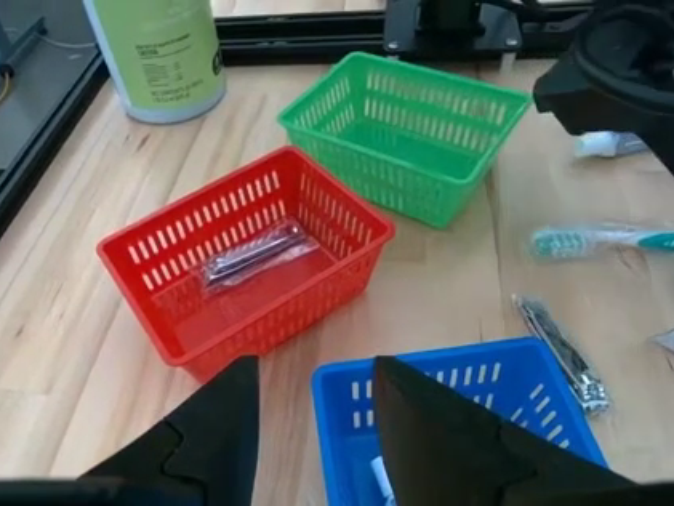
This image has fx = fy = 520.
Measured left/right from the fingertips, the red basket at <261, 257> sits 18 millimetres to the left.
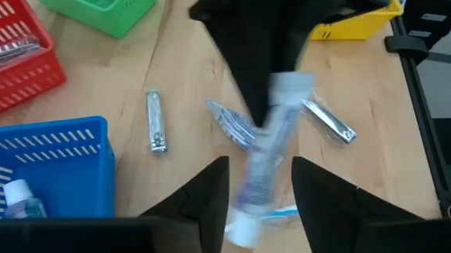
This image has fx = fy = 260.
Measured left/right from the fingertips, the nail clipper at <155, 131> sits 96 millimetres to the left.
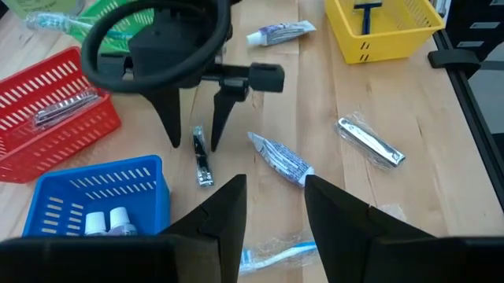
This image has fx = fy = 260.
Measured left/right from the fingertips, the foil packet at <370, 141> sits 118 millimetres to the right.
